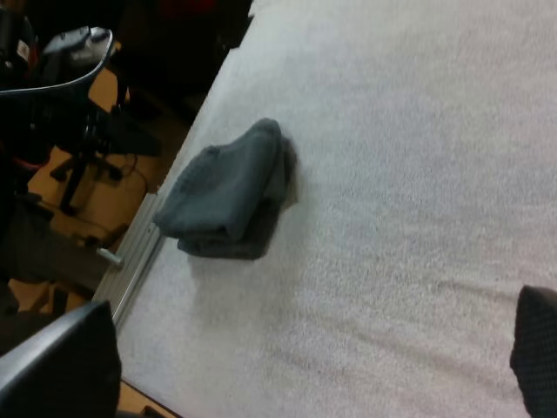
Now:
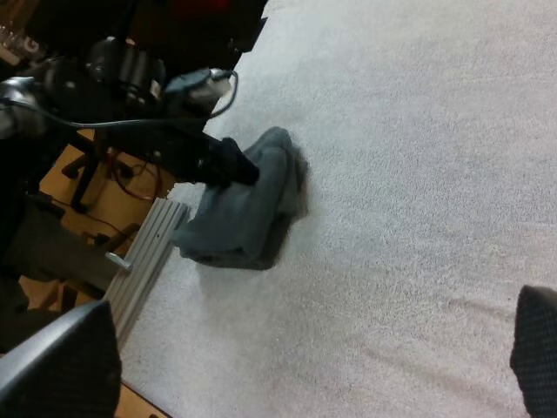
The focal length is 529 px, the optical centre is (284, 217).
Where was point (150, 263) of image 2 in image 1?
[141, 258]
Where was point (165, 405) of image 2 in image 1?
[160, 396]
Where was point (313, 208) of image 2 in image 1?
[303, 199]
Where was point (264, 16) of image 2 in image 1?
[250, 14]
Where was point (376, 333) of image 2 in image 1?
[367, 317]
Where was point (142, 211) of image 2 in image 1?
[130, 213]
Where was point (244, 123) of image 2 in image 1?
[234, 118]
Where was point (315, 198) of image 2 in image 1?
[305, 189]
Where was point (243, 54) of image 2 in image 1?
[230, 51]
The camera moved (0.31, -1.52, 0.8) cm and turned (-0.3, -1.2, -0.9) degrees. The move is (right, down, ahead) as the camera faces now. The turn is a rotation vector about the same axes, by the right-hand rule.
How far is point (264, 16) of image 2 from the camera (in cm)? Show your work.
In image 1: (250, 14)
Lens distortion: small
Without the rotation = (250, 14) rotated by (0.3, 1.2, 0.9) degrees = (264, 11)
Disparity in y = 11 - 16 = -5 px, too small to triangulate
Depth by eye ≈ 92.6 cm
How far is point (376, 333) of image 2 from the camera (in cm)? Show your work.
In image 1: (367, 317)
Lens distortion: small
Without the rotation = (367, 317) rotated by (0.3, 1.2, 0.9) degrees = (377, 316)
Disparity in y = 316 - 333 = -17 px
Pixels from centre = 316 - 217 = 99 px
Depth = (focal length × move down - pixels from centre × move ahead) / disparity = (529 × (-1.52) - 99 × 0.8) / (-17) = (-804.08 - 79.2) / (-17) = -883.28 / (-17) = 52.0 cm
